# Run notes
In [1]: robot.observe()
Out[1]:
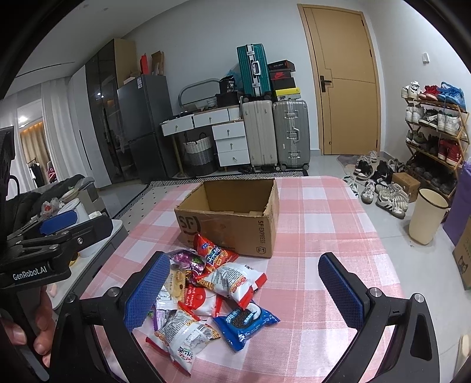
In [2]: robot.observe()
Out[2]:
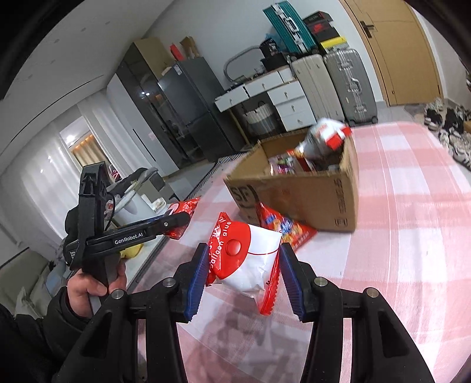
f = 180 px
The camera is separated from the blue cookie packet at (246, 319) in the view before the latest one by 9 inches.
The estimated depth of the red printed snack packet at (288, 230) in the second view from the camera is 10 inches.
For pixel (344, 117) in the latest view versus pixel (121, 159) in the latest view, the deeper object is pixel (121, 159) in the latest view.
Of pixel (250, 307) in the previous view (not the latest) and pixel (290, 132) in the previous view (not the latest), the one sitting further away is pixel (290, 132) in the previous view (not the latest).
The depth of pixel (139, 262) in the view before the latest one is 15 inches.
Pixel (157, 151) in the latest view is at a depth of 113 inches.
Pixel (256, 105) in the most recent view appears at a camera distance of 81 inches.
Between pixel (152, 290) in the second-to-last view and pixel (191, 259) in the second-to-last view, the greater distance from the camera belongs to pixel (191, 259) in the second-to-last view.
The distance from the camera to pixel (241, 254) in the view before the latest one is 15 inches.
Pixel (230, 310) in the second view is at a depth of 9 inches.
